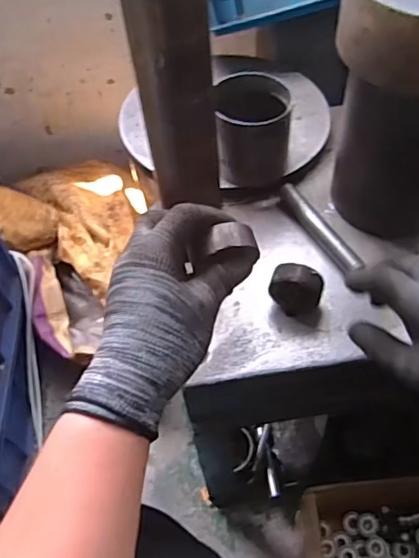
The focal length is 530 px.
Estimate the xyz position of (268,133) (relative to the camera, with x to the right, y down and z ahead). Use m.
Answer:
(0.064, -0.156, 0.556)

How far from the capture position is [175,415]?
2.899 ft

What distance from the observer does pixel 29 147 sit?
116.1 centimetres

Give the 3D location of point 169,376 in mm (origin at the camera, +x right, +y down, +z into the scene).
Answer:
(-24, 61, 336)

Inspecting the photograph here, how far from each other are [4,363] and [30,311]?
99mm

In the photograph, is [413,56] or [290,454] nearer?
[413,56]

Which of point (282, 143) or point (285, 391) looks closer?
point (282, 143)

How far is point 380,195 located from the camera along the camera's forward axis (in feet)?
1.75

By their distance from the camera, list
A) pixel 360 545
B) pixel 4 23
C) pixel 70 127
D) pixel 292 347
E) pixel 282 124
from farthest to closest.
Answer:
pixel 70 127
pixel 4 23
pixel 360 545
pixel 282 124
pixel 292 347

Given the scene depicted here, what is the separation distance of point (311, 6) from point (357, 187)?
27.2 centimetres

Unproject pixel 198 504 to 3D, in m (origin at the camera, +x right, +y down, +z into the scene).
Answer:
(-0.014, 0.350, 0.838)

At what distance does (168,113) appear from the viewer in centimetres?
44.3

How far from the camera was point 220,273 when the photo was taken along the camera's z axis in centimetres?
37.9

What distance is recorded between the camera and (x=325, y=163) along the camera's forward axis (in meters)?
0.63

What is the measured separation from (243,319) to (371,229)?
0.18 metres

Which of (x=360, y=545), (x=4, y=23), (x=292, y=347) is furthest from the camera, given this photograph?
(x=4, y=23)

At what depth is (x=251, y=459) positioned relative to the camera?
780mm

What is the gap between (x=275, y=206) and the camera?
0.61 meters

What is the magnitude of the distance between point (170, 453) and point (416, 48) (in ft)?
2.33

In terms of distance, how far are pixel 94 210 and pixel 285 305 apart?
608 mm

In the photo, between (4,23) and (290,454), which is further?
(4,23)

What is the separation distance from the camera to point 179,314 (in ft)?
1.12

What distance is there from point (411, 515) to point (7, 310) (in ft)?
2.28
